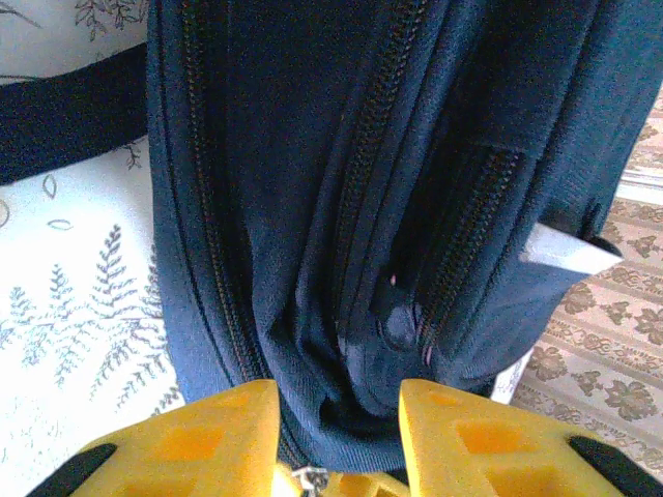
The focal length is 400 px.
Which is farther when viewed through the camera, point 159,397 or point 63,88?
point 159,397

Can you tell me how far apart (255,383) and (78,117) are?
3.77 inches

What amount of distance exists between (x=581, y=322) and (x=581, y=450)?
2.721 feet

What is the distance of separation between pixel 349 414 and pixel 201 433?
6.0 centimetres

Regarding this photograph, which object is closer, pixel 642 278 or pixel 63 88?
pixel 63 88

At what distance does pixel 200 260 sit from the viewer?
0.108 meters

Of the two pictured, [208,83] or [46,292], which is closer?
[208,83]

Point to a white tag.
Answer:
(565, 252)

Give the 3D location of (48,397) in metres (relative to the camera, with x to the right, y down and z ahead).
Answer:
(-0.099, 0.051, 0.137)

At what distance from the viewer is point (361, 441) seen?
0.120 meters

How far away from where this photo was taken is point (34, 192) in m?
0.118

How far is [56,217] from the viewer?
0.406 ft

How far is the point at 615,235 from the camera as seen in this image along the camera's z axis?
2.601 feet

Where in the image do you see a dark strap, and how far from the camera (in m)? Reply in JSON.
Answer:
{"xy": [62, 124], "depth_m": 0.117}

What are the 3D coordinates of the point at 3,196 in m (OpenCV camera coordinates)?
(-0.094, -0.015, 0.113)

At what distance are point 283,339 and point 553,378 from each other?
0.793 metres

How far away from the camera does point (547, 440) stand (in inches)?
2.49

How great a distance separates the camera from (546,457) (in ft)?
0.195

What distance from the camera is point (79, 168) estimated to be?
0.408 ft
